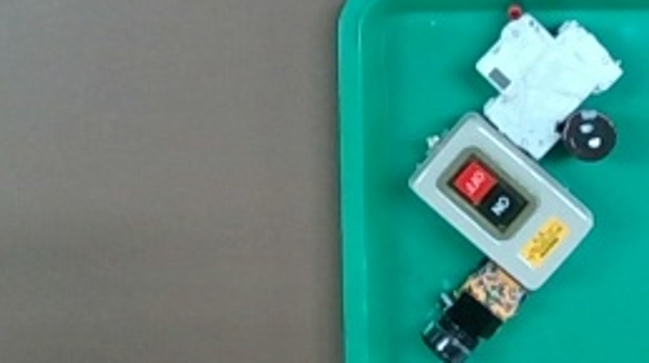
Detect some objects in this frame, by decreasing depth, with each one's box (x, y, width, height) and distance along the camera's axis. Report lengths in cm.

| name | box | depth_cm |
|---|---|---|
| white circuit breaker | [476, 15, 145, 145] | 56.8 |
| black round knob | [561, 110, 55, 53] | 55.8 |

